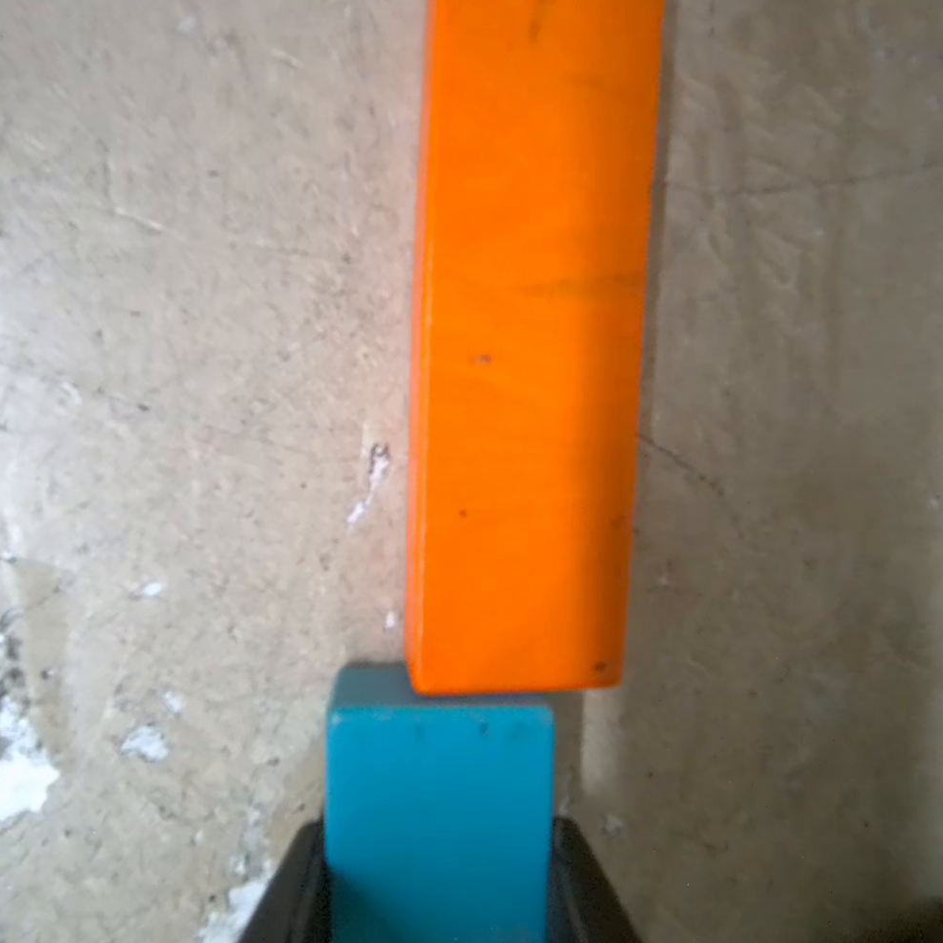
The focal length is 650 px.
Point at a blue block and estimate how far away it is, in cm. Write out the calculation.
Location: (438, 768)
Opposite edges: (328, 864), (546, 870)
Apparent size = √((546 − 328)² + (870 − 864)²) = 218 px
Real size ≈ 2.8 cm
Distance from the camera = focal length × real size / apparent size = 650 × 2.8 / 218 = 8.3 cm
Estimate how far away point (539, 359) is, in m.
0.082
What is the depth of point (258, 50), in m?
0.086
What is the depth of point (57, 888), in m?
0.093
